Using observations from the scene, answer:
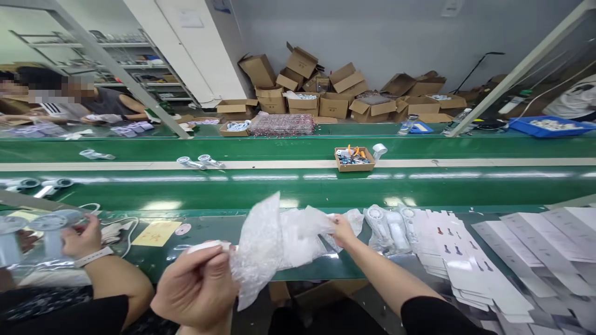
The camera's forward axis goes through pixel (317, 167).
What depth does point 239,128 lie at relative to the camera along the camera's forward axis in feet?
3.738

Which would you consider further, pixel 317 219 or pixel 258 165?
pixel 258 165

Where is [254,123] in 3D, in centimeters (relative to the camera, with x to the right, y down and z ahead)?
(-47.6, -43.5, 110.0)

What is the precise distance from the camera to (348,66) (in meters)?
2.725

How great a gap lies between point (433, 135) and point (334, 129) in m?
0.811

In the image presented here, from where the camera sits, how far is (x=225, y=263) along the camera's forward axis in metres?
0.156

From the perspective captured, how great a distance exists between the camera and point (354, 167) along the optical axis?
2.544 ft

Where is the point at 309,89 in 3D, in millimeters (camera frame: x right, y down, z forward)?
(-184, -2188, 3077)

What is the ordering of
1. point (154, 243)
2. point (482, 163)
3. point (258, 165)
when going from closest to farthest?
1. point (154, 243)
2. point (258, 165)
3. point (482, 163)

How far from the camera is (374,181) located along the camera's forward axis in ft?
2.588

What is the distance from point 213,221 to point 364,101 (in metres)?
3.110

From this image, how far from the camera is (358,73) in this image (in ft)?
9.255

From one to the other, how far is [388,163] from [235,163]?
925mm

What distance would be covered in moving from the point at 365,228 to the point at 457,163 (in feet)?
2.752

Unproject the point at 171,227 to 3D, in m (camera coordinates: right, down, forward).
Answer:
(-0.585, 0.322, 0.583)

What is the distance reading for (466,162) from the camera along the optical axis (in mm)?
928

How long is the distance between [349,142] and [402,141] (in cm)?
47.5

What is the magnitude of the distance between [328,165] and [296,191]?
269mm

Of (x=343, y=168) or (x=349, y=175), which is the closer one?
(x=343, y=168)

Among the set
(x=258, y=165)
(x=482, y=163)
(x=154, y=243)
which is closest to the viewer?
(x=154, y=243)

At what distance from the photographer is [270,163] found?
854 millimetres

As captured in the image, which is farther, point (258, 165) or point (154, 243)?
point (258, 165)

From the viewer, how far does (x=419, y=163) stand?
0.914 meters
